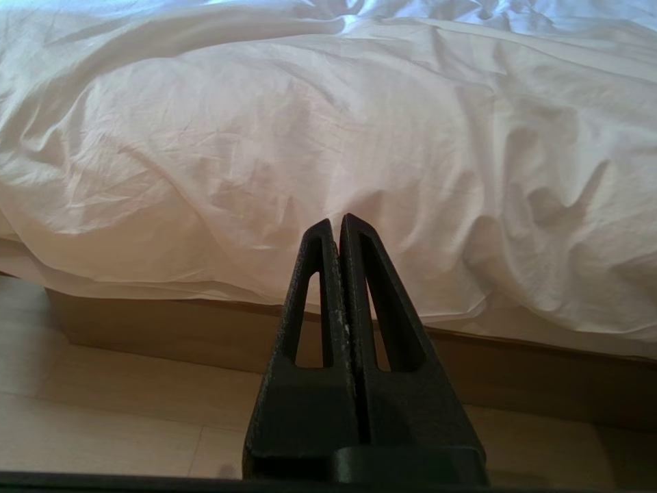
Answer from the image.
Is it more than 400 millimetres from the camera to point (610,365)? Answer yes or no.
yes
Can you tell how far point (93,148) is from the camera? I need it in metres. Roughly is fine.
around 0.50 metres
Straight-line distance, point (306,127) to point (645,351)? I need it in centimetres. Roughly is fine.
around 55 centimetres
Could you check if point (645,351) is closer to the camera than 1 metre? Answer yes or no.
yes
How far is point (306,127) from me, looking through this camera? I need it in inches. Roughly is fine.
around 21 inches
